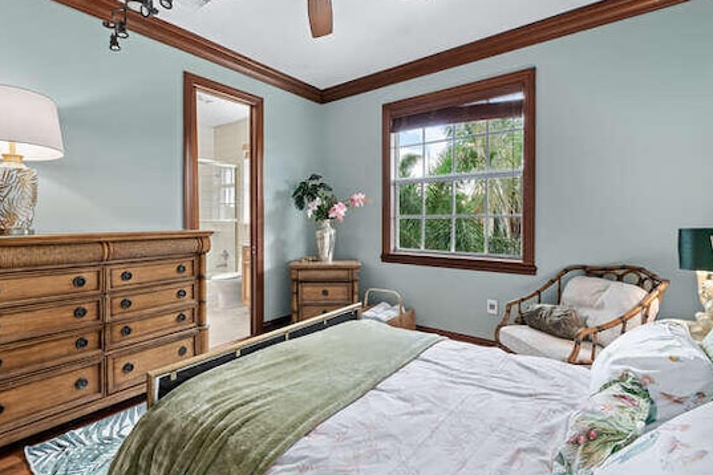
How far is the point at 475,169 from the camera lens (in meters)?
3.56

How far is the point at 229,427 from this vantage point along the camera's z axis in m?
1.04

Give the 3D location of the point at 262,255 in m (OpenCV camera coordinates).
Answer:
(-0.95, 0.18, 3.70)

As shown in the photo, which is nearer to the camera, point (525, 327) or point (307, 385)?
point (307, 385)

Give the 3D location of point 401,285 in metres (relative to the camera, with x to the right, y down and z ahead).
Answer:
(0.44, 0.48, 3.86)

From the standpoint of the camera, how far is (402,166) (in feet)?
13.0

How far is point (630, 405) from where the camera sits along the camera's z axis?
1.06 m

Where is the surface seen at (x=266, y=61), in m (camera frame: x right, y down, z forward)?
(-0.87, -1.67, 3.47)

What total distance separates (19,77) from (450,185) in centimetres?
336

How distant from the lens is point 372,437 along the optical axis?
1059mm

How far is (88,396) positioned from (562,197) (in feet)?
11.2

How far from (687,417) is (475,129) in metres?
3.04

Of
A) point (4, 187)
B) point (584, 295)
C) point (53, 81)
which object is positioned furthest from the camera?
point (584, 295)

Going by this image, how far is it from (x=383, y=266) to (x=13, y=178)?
303cm

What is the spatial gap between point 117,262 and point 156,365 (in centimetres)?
71

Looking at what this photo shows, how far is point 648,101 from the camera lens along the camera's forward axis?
105 inches

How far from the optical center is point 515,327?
2.76 m

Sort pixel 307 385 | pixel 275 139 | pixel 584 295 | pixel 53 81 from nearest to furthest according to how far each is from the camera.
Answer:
pixel 307 385 → pixel 53 81 → pixel 584 295 → pixel 275 139

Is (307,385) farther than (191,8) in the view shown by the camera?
No

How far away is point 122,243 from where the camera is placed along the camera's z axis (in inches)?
84.5

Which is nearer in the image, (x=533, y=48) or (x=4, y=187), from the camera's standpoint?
(x=4, y=187)

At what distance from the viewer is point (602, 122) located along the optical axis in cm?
283

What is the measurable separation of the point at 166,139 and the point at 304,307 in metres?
1.94
